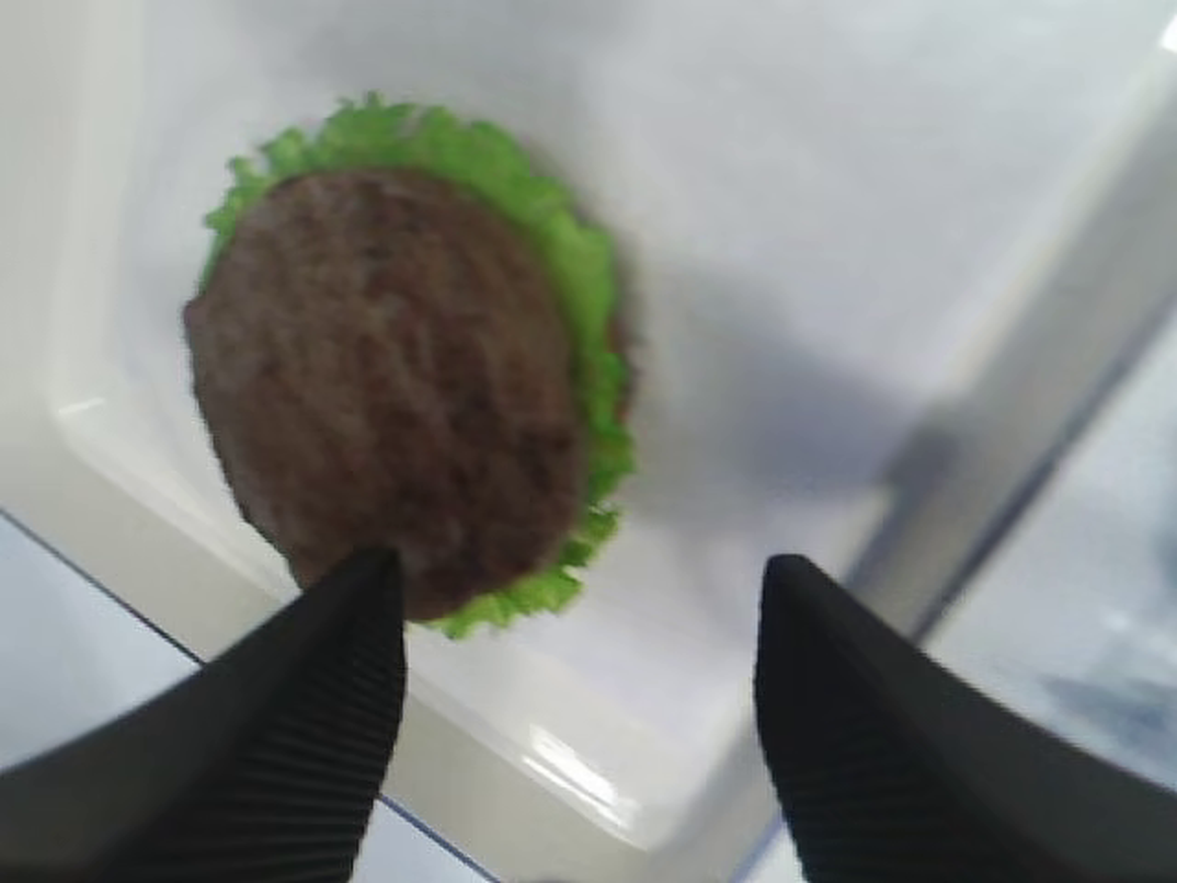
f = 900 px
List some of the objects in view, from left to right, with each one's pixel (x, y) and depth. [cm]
- brown burger patty: [379, 355]; 15.3 cm
- green lettuce: [479, 157]; 17.2 cm
- white tray: [828, 217]; 16.4 cm

